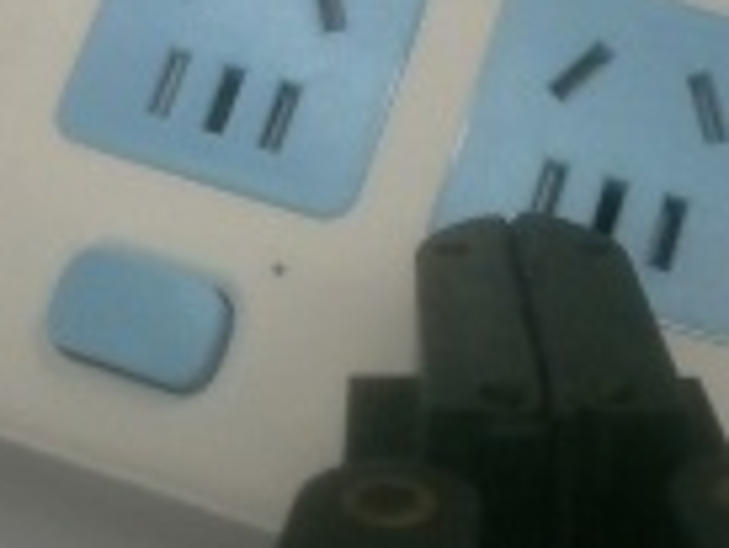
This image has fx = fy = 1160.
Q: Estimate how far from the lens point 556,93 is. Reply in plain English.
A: Looking through the camera, point 556,93 is about 4.8 in away.
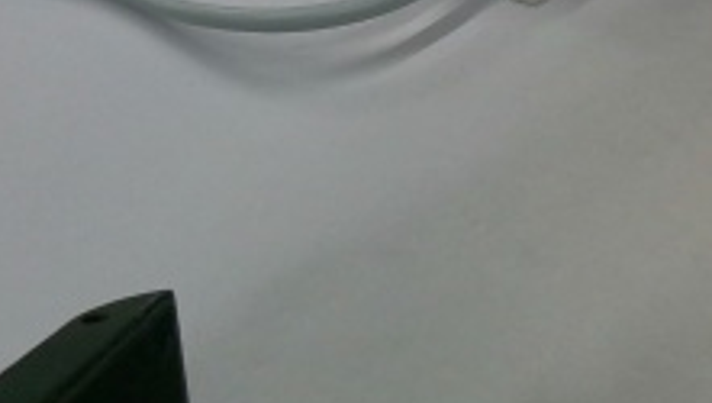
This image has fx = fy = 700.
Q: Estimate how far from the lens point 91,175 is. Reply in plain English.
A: Looking through the camera, point 91,175 is about 8.7 in away.
